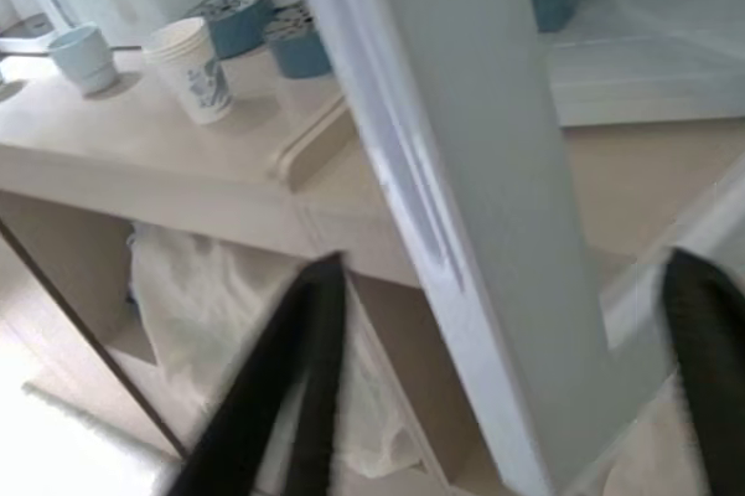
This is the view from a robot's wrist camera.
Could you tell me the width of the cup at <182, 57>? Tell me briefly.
Roughly 6.6 cm.

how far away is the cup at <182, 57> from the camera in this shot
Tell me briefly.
Maybe 87.3 cm.

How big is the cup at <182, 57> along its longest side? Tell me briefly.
Around 11.3 cm, longest side.

